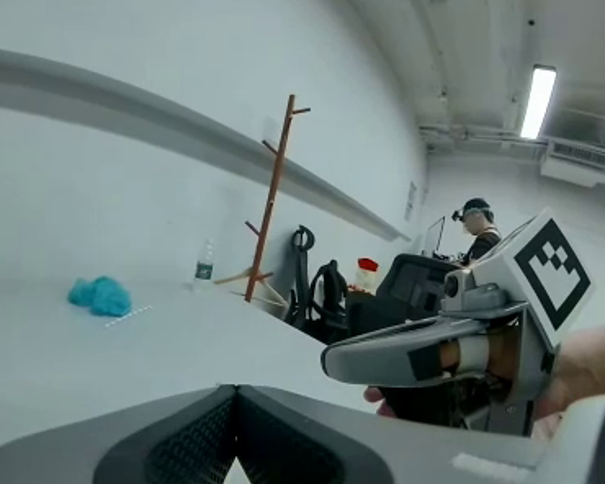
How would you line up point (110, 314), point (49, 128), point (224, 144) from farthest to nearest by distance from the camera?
point (224, 144)
point (49, 128)
point (110, 314)

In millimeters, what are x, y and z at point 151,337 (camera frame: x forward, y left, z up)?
(470, 344, -222)

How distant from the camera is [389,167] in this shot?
2713 millimetres

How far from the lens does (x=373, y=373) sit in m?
0.147

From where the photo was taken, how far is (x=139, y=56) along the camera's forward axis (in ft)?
2.187

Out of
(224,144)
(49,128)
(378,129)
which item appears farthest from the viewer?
(378,129)

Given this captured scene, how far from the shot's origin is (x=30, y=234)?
527 mm

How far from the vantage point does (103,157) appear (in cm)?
72.4

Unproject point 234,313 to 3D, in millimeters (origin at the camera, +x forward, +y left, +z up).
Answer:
(799, 226, -245)

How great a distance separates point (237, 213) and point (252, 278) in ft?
1.304

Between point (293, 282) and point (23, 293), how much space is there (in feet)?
5.246

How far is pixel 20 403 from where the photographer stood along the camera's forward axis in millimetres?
148

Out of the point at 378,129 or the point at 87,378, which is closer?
the point at 87,378

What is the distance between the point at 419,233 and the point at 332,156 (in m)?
3.327

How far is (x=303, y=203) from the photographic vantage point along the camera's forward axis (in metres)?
1.767

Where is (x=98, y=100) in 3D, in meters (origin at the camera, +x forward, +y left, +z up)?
(0.671, 0.717, 0.576)

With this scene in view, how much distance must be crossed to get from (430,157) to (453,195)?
0.740m

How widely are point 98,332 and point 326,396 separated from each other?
526 millimetres

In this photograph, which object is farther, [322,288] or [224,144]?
[322,288]

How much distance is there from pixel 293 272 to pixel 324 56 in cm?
152.1

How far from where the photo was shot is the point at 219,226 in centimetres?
122.4

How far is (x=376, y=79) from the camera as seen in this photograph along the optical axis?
2.235m

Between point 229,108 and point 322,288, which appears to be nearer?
point 229,108
